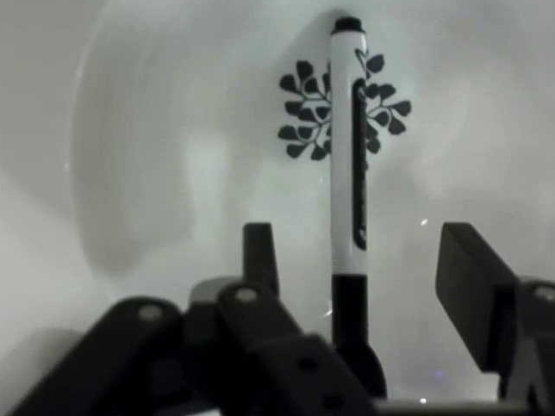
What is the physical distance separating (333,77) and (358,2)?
0.95 inches

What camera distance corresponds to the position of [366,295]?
0.543 ft

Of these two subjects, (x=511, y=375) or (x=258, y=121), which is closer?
(x=511, y=375)

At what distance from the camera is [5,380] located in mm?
237

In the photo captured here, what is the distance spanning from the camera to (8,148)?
201 millimetres

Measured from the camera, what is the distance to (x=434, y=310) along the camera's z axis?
20.7 cm

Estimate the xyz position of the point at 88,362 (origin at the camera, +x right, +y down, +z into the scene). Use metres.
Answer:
(-0.031, 0.025, 0.103)

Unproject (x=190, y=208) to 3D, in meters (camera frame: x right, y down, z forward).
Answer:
(-0.029, 0.000, 0.207)

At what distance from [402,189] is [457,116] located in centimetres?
2.8

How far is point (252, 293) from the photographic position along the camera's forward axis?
4.97 inches

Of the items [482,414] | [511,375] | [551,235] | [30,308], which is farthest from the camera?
[30,308]

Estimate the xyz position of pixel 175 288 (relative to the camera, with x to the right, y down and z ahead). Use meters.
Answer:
(-0.036, 0.028, 0.218)

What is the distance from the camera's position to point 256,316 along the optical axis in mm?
118

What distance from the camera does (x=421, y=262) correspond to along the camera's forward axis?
0.21 meters

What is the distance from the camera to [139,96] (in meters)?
0.19

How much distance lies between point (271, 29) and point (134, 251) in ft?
0.28

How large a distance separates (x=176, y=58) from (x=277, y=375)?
0.390 feet

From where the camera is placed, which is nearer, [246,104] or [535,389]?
[535,389]

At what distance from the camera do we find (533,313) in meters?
0.12

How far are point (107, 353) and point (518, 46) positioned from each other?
13.7 centimetres

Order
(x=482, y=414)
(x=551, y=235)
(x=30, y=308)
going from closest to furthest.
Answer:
(x=482, y=414) → (x=551, y=235) → (x=30, y=308)

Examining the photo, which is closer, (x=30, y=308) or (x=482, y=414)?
(x=482, y=414)
